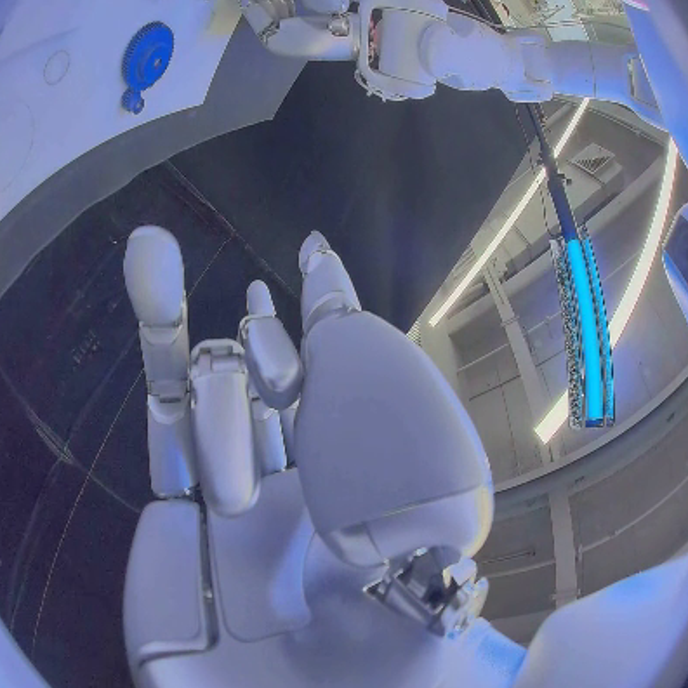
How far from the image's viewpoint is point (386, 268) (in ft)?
3.651

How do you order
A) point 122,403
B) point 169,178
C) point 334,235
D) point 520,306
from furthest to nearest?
point 520,306 → point 334,235 → point 169,178 → point 122,403

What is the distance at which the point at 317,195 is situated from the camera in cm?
82.1

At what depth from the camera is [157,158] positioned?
0.241 meters

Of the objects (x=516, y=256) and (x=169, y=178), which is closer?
(x=169, y=178)

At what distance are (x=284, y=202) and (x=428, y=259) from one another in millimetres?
744

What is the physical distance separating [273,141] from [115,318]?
26.90 inches

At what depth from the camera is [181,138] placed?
0.267 m

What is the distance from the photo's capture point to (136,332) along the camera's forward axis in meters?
0.522

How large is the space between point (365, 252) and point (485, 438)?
81.28 inches

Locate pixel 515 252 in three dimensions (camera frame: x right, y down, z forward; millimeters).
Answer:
(2251, -910, 2522)

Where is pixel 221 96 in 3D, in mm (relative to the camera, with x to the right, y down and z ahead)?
(-211, -348, 283)

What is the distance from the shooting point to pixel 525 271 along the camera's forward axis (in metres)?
2.318

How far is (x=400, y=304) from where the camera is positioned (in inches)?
50.78

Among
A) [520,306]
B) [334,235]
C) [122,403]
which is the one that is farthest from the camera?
[520,306]

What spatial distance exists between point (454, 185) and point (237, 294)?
3.438ft

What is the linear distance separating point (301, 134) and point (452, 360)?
100.28 inches

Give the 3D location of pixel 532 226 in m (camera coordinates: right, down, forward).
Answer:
(2.521, -1.186, 2.389)

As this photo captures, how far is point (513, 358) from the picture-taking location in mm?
2182

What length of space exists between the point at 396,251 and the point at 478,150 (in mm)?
596

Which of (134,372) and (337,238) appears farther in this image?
(337,238)

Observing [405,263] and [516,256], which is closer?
[405,263]

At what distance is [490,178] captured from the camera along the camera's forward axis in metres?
0.978
